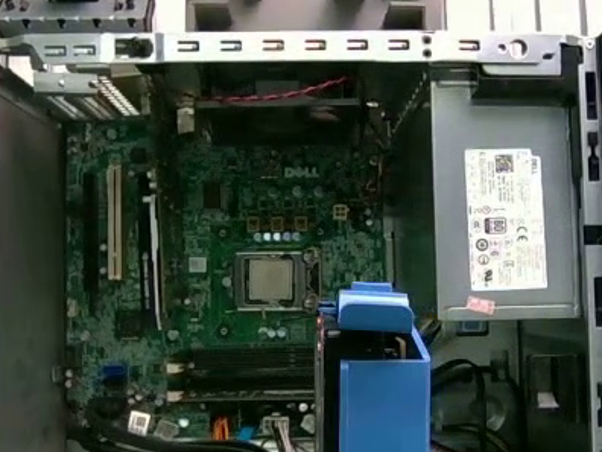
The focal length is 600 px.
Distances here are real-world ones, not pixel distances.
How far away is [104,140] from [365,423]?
15.71 inches

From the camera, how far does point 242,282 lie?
17.97 inches

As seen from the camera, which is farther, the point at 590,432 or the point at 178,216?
the point at 178,216

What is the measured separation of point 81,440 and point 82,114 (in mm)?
231

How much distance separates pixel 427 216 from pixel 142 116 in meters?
0.242

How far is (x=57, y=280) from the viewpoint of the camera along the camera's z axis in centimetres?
45.1

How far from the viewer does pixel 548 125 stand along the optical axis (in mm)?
331

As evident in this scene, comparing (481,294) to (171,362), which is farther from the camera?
(171,362)

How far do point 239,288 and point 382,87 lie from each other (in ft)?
0.608

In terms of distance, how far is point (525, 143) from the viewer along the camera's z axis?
330mm

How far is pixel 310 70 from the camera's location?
12.87 inches

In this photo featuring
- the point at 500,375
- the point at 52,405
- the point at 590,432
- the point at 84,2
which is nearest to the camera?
the point at 590,432

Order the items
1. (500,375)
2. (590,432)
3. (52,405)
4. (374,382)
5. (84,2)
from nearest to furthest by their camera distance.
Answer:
(374,382)
(590,432)
(84,2)
(52,405)
(500,375)

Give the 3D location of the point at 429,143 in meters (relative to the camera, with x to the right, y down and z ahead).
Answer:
(0.072, -0.045, 0.335)

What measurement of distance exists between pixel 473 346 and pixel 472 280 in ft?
0.537

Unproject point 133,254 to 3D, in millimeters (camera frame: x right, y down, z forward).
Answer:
(-128, 22, 464)

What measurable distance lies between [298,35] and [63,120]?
22.9cm

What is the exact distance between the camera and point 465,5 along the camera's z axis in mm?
506

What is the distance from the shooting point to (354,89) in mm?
340

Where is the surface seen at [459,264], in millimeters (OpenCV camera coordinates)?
(86, 21, 323)

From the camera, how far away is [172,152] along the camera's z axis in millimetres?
447

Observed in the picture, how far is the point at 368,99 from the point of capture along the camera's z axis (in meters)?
0.373
